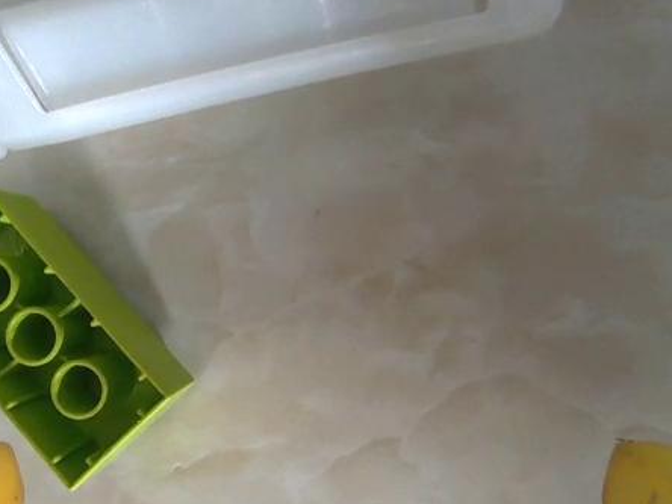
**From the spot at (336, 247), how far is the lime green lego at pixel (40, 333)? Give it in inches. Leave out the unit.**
2.9

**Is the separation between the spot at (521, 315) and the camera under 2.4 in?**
no

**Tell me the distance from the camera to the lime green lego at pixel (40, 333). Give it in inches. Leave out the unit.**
5.5

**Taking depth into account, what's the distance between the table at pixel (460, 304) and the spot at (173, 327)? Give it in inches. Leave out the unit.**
2.8

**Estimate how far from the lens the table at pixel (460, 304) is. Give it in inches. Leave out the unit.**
5.8

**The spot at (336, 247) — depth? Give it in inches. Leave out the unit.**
5.9

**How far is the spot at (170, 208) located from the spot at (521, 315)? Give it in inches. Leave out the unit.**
3.6

